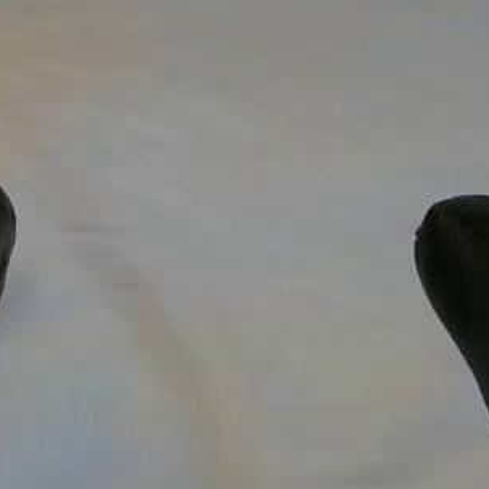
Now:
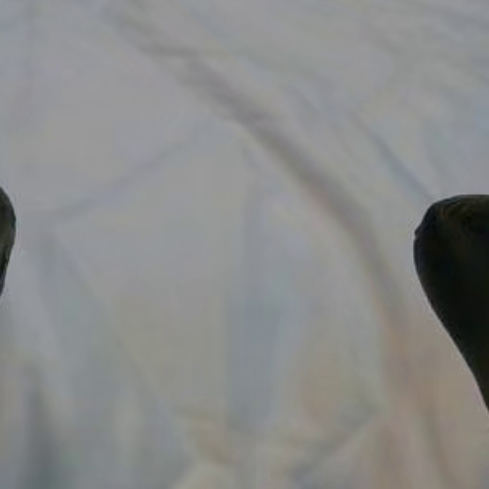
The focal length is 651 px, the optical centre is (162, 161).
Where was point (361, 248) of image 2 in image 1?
[164, 410]
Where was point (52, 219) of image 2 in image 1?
out of view
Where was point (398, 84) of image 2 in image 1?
[272, 261]
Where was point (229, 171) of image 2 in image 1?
[69, 330]
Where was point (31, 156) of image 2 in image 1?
out of view
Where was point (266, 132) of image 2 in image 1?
[121, 298]
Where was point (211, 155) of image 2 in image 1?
[60, 315]
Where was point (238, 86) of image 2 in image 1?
[116, 257]
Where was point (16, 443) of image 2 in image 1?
out of view
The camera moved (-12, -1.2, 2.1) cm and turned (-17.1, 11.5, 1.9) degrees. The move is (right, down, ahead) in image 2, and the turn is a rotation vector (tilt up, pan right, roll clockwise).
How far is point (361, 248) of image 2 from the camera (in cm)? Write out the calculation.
Match in image 1: (164, 410)
Lens distortion: small
Without the rotation = (164, 410) rotated by (17.1, -11.5, -1.9) degrees = (40, 208)
Disparity in x = 40 − 361 = -321 px
Pixels from centre = 40 − 162 = -122 px
Depth = (focal length × move right − pixels from centre × move ahead) ÷ disparity = (651 × (-12) − (-122) × 2.1) ÷ (-321) = (-7812 − (-256.2)) ÷ (-321) = -7555.8 ÷ (-321) = 23.5 cm
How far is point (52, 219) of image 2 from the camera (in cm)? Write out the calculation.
Match in image 1: out of view, so can't triangulate
Depth by eye ≈ 22.8 cm
